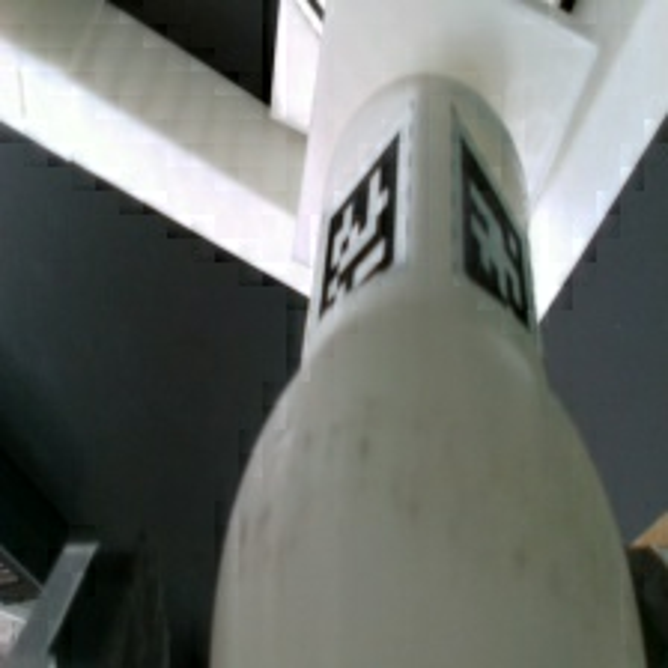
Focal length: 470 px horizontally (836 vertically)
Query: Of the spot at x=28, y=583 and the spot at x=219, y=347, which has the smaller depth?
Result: The spot at x=219, y=347 is closer.
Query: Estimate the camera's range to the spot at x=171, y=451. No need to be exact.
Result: 12 inches from the camera.
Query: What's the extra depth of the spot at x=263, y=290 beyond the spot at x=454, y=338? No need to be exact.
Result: I'd say 6 inches.
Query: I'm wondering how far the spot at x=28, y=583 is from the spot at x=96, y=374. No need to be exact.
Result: I get 5 inches.
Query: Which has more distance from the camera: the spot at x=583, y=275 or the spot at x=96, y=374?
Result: the spot at x=96, y=374
